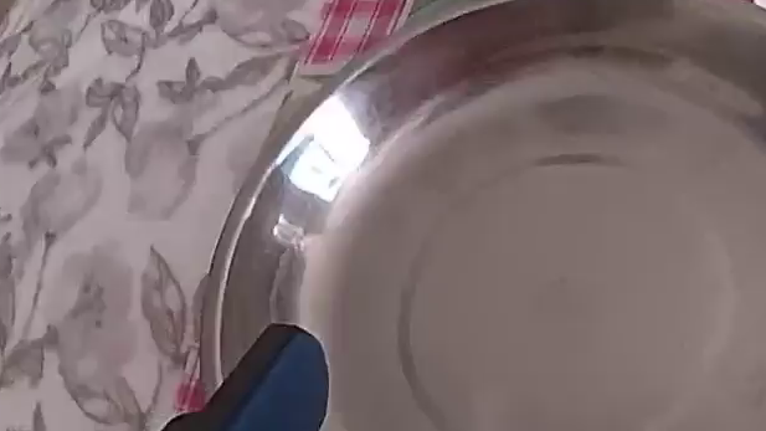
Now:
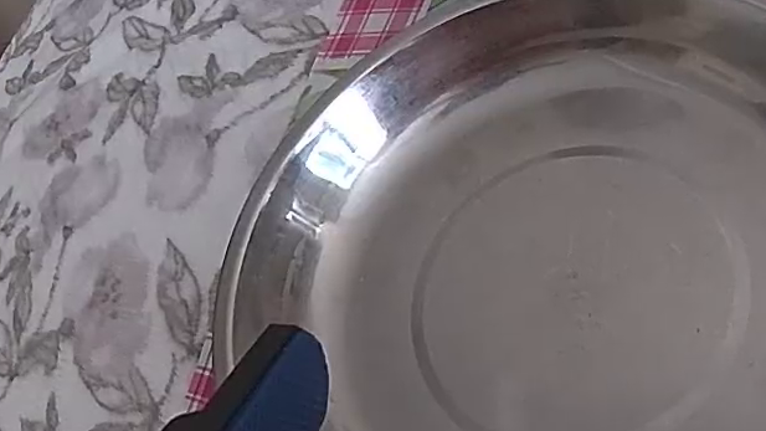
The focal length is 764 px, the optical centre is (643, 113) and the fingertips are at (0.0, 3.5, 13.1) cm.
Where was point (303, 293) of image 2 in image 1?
[289, 302]
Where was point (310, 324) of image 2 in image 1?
[307, 326]
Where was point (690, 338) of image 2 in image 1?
[675, 347]
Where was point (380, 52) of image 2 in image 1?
[362, 59]
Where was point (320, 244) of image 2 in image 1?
[305, 254]
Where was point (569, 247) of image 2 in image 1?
[554, 256]
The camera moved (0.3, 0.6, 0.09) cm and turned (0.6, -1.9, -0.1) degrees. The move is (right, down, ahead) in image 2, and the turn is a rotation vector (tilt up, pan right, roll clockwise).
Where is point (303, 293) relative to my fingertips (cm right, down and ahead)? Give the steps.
Same point in image 1: (289, 302)
Lens distortion: too large to triangulate
Depth by eye ~ 24.6 cm
Right of the camera ~ -12.0 cm
Down from the camera ~ 6.4 cm
Offset = (right, down, depth) - fingertips = (-12.0, 6.4, 24.6) - (0.0, 3.5, 13.1) = (-12.0, 2.9, 11.5) cm
Between the fingers? no
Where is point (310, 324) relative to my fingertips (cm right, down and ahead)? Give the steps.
Same point in image 1: (307, 326)
Lens distortion: too large to triangulate
Depth by eye ~ 24.2 cm
Right of the camera ~ -11.6 cm
Down from the camera ~ 7.4 cm
Offset = (right, down, depth) - fingertips = (-11.6, 7.4, 24.2) - (0.0, 3.5, 13.1) = (-11.6, 3.9, 11.1) cm
Between the fingers? no
